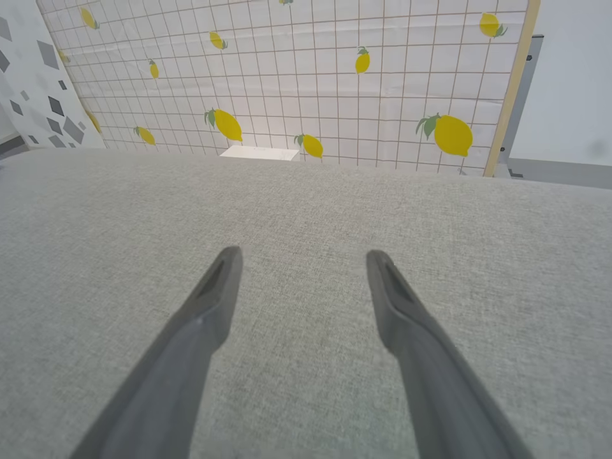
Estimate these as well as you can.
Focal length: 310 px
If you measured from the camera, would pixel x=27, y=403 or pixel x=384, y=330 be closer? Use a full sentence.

Between pixel x=27, y=403 and pixel x=384, y=330, the lens is nearest to pixel x=384, y=330.

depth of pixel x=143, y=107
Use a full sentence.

The camera sees pixel x=143, y=107 at a depth of 965mm.

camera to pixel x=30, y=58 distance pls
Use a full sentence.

Looking through the camera, pixel x=30, y=58 is about 988mm away.

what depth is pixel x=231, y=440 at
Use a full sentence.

The distance from the camera to pixel x=231, y=440 comes out to 115mm.

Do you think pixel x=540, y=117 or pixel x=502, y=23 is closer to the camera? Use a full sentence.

Of pixel x=540, y=117 and pixel x=502, y=23, the lower depth value goes to pixel x=502, y=23.

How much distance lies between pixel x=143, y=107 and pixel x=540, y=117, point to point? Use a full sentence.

The estimated distance from pixel x=540, y=117 to pixel x=143, y=107 is 1112mm.

